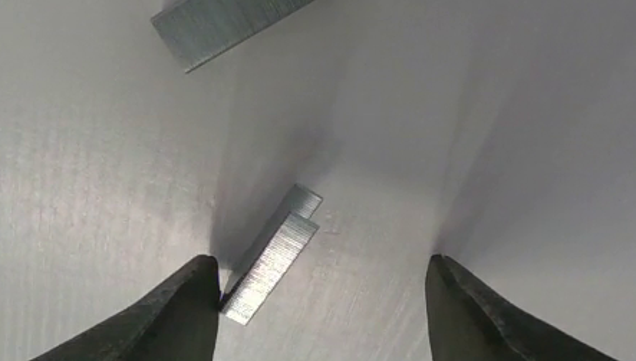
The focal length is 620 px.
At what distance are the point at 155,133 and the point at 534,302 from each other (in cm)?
10.1

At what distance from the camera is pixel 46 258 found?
15.7 cm

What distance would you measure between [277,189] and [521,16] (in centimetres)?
6.4

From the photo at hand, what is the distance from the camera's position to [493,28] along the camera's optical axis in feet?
0.407

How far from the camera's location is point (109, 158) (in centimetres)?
14.3

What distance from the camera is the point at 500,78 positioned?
0.129 m

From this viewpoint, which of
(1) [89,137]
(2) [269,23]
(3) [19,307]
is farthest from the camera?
(3) [19,307]

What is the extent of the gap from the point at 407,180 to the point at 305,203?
0.024 metres

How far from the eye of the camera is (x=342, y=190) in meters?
0.143

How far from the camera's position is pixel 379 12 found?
4.89 inches

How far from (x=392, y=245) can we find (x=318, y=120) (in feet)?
0.119

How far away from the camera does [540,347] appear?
8.8 centimetres

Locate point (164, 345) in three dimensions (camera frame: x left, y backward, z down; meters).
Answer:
(0.024, -0.096, 0.026)

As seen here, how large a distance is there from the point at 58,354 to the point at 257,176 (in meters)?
0.065

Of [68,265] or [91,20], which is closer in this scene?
[91,20]

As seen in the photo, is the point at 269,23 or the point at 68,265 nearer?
the point at 269,23

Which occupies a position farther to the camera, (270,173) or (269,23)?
(270,173)

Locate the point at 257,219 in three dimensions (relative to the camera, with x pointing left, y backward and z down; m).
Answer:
(0.014, -0.148, 0.009)

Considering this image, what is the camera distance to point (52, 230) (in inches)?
6.01

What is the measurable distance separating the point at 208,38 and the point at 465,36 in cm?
5.1

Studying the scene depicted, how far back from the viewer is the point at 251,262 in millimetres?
151

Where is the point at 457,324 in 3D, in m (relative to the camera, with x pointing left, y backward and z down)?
(-0.026, -0.112, 0.026)

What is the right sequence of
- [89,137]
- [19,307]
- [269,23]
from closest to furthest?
[269,23] → [89,137] → [19,307]
